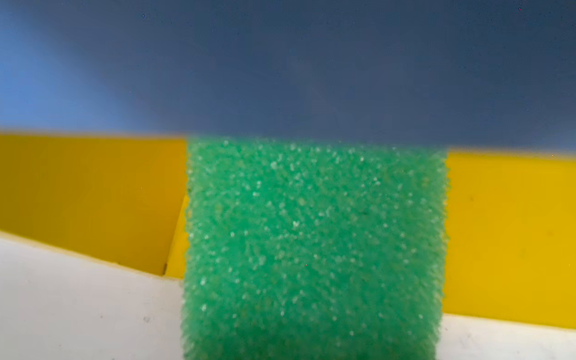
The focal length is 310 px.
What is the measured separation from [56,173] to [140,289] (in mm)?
83

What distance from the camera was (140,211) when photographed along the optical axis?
0.430 ft

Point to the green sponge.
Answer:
[315,257]

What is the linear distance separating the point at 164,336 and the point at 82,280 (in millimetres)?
56

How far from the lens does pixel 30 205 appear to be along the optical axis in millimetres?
89

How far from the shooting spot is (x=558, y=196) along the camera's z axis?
0.411ft

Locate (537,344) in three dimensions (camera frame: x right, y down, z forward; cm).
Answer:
(10.2, 6.3, 11.6)

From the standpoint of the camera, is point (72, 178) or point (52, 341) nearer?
point (72, 178)

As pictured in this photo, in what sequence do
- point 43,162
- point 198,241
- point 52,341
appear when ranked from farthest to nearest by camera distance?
point 52,341 → point 43,162 → point 198,241

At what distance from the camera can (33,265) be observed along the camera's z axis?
0.580ft

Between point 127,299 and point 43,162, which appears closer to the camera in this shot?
point 43,162

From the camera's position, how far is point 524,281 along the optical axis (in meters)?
0.116

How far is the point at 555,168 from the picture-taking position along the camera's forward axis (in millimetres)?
130

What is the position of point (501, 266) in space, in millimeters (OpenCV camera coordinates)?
(88, 33, 120)

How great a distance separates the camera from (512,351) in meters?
0.117

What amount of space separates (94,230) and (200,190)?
6.1 centimetres

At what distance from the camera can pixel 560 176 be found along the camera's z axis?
128 millimetres
